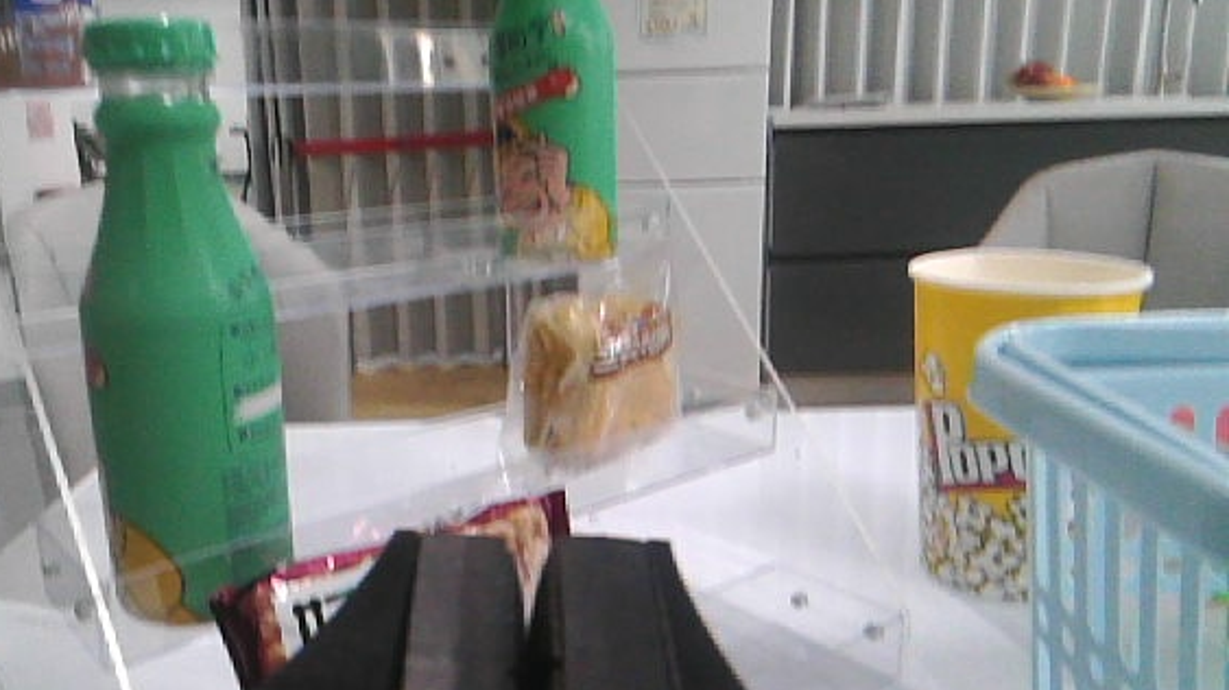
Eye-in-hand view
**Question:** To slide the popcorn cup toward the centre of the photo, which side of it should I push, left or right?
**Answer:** Right

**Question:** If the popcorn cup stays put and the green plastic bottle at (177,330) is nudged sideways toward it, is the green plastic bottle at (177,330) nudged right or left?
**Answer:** Right

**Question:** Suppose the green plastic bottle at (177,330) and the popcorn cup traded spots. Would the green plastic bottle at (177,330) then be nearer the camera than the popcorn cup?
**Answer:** No

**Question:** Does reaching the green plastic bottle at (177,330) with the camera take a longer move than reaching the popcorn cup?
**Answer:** No

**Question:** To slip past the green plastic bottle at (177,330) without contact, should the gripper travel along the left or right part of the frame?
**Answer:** Right

